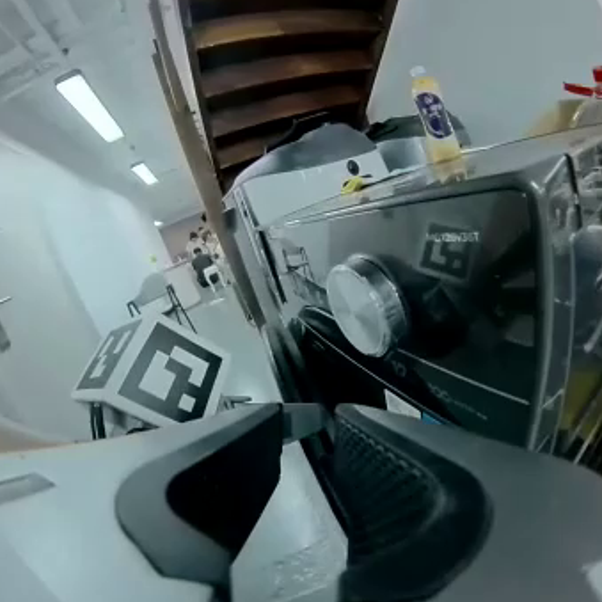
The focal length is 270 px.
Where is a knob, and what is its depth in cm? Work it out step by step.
Location: (366, 304)
Opposite edges: (341, 263), (395, 347)
Size in pixels = √((395 - 341)² + (347 - 263)²) = 100 px
Real size ≈ 5.6 cm
Depth = focal length × real size / size in pixels = 270 × 5.6 / 100 = 15.1 cm
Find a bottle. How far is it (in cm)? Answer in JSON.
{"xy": [430, 118], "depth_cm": 47.7}
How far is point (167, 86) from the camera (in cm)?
144.3
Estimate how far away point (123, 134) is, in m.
2.185
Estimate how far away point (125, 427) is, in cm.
13.2
